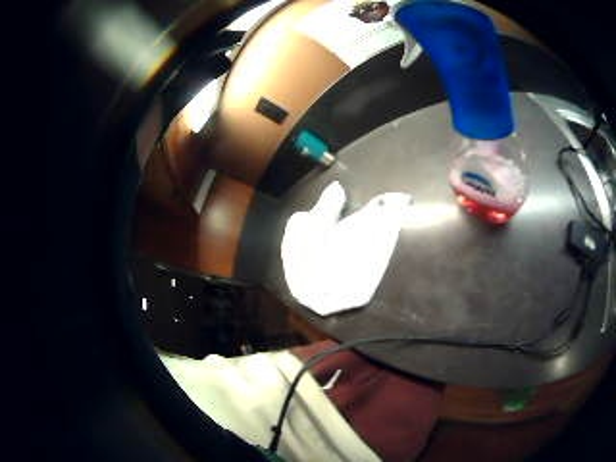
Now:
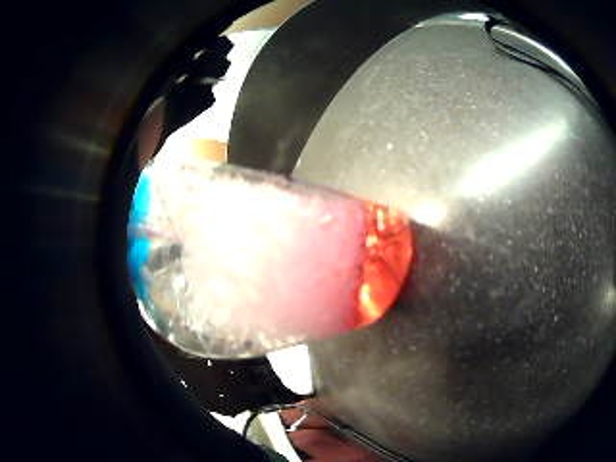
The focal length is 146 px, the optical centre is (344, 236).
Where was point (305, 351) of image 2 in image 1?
[385, 264]
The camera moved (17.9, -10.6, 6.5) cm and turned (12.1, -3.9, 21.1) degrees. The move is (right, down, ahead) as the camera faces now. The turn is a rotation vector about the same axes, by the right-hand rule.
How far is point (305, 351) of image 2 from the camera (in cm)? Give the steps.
In image 1: (385, 264)
Lens distortion: too large to triangulate
Depth ≈ 18.2 cm
